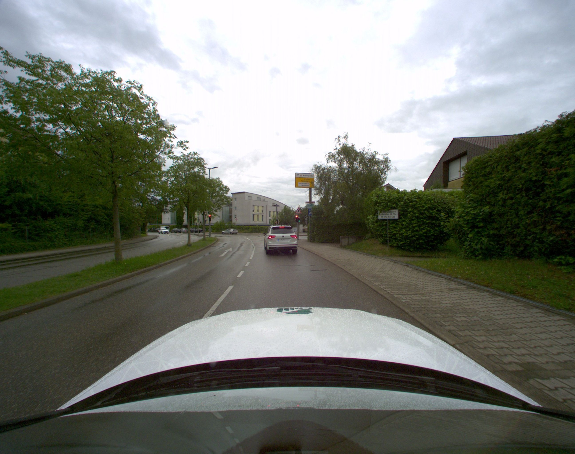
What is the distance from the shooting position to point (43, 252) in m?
14.7

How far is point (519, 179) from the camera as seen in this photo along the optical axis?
523 cm

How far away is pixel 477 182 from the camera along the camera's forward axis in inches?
256

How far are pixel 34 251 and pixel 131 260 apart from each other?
43.2ft

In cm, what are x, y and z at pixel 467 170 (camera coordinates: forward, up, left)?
(698, 176, -570)

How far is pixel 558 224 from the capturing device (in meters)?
4.50

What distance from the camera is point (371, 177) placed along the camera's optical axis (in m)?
17.9

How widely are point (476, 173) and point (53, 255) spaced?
22152 millimetres

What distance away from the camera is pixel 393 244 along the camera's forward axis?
1054 centimetres

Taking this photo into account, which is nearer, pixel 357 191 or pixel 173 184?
pixel 173 184

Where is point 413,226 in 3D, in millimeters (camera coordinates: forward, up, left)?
(9903, -49, -5607)

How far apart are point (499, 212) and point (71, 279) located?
12.0 metres

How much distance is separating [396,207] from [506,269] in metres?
5.54

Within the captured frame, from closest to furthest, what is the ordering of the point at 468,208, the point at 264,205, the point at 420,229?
the point at 468,208 → the point at 420,229 → the point at 264,205

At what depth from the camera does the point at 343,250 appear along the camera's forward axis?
1260 centimetres

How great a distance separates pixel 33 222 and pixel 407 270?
24.2m

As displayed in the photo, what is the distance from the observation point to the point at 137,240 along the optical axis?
97.5 ft

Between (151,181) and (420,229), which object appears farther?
(420,229)

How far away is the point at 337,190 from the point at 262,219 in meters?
55.4

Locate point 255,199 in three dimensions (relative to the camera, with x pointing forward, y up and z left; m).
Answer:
(71.29, 8.55, 11.94)

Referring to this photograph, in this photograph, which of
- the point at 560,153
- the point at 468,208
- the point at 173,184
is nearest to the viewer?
the point at 560,153

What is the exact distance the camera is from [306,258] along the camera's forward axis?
10325mm

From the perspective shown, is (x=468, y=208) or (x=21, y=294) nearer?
(x=21, y=294)
